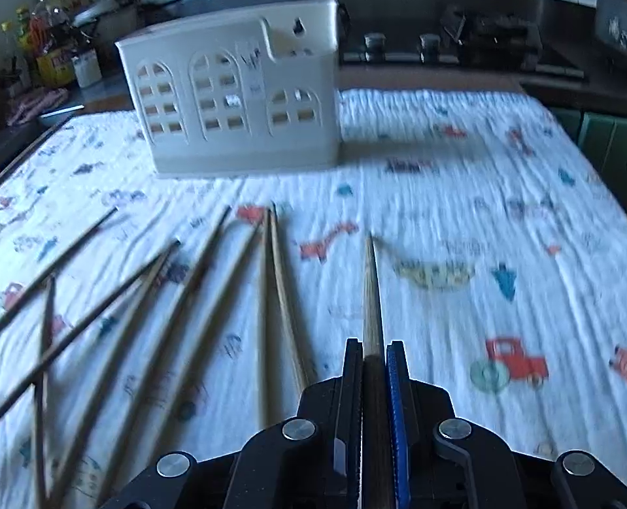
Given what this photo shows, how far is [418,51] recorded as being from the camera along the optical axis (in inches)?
27.68

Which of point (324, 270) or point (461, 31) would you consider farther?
point (461, 31)

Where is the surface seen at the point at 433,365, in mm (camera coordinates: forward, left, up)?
(198, -62, -59)

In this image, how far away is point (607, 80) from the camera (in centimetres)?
60.5

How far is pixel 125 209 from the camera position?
1.142 feet

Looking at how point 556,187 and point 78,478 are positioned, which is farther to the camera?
point 556,187

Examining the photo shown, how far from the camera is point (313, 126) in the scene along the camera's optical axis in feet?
1.08

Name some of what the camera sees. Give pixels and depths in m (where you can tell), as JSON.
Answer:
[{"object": "darker tapered chopstick", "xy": [372, 291]}, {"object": "holder", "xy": [233, 95], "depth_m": 0.313}]

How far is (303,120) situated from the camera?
0.33 metres

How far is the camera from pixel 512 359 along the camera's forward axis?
19.3 centimetres

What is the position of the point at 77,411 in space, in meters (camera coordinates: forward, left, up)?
(0.196, 0.143, -0.091)

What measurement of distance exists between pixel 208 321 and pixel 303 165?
0.18 meters

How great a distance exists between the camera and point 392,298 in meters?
0.23

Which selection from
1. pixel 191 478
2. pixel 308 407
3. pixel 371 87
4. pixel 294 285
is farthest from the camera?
pixel 371 87

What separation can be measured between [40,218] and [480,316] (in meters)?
0.43

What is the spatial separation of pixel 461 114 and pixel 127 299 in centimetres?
39.8

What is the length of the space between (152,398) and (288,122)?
0.24m

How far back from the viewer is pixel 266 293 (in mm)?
247
